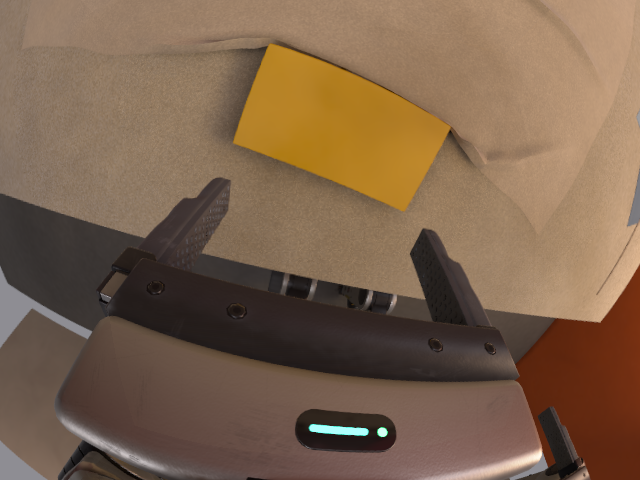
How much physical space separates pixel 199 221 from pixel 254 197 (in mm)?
242

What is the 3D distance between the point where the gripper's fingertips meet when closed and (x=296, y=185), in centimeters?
19.1

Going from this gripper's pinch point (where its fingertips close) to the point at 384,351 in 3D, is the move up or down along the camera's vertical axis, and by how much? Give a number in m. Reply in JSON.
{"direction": "down", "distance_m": 0.038}

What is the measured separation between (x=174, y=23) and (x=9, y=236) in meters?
2.551

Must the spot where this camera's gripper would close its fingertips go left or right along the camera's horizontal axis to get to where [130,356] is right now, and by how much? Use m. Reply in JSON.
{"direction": "left", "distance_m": 0.040}

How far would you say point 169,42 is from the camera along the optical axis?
0.230m

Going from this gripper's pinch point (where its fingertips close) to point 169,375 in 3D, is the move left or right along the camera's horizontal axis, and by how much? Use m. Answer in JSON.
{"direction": "left", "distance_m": 0.031}

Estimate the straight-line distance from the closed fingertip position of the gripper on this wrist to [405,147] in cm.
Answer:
18.6

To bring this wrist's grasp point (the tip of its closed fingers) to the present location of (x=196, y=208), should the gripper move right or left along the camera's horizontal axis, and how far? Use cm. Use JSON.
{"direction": "left", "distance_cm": 5.6}

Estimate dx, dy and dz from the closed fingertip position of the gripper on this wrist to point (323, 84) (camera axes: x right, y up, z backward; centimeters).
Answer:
(0.0, 14.9, -10.1)

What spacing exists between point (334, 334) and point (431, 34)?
334 mm

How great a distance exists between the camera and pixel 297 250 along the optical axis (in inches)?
14.95

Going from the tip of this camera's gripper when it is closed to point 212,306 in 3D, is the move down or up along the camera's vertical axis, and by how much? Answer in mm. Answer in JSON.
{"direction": "down", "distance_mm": 27}

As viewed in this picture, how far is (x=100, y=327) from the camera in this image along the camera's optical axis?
1.66 inches

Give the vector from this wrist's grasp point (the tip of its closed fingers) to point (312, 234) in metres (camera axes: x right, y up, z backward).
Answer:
(-0.014, -0.005, -0.215)

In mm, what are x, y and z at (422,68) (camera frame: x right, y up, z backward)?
(117, 196, -256)

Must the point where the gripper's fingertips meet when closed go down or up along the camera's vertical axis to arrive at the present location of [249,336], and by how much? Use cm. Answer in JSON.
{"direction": "down", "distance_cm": 3.2}

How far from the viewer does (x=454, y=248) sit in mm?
376

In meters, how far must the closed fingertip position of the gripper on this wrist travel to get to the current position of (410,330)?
0.095

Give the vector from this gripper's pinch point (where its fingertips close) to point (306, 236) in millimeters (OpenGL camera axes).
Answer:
(-22, -7, -216)
